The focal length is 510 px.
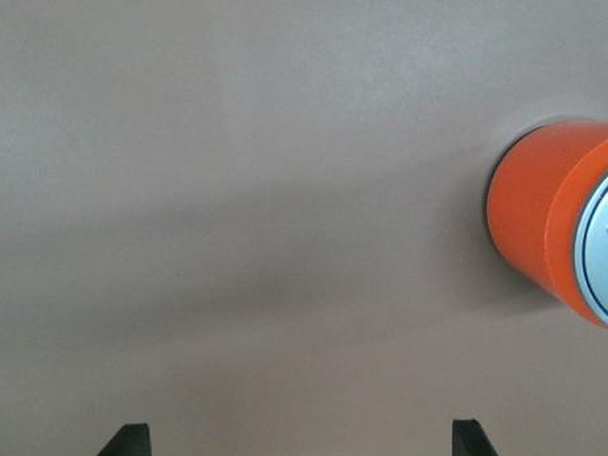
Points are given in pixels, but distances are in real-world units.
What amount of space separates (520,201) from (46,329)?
0.56m

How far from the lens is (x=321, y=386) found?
63.5cm

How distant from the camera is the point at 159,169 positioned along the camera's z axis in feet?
1.93

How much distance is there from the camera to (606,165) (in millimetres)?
375

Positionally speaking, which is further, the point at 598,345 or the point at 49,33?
the point at 598,345

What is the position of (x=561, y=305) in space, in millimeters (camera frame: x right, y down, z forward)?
(313, 95, 598)

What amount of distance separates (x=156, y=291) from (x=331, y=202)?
0.23 m

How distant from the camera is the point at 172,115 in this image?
0.57 m

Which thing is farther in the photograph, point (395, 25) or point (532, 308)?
point (532, 308)

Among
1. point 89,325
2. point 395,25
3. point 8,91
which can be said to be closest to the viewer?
point 395,25

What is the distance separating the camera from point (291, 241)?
598mm

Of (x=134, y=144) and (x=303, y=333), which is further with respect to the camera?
(x=303, y=333)

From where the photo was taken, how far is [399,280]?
0.60 metres

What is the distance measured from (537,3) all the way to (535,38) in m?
0.04

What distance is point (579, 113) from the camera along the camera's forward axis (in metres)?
0.55

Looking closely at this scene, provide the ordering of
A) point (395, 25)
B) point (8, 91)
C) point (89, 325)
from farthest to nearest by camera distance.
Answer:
point (89, 325)
point (8, 91)
point (395, 25)

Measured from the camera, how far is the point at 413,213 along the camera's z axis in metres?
0.58

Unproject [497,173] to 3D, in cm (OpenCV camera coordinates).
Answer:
(21.2, -5.9, 54.8)

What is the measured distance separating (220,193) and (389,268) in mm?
214

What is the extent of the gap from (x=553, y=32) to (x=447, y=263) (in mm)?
277

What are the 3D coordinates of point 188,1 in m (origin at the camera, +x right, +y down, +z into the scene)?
(-0.120, -0.237, 0.550)

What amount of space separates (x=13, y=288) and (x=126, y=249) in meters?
0.15

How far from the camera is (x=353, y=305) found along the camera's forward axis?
24.06 inches
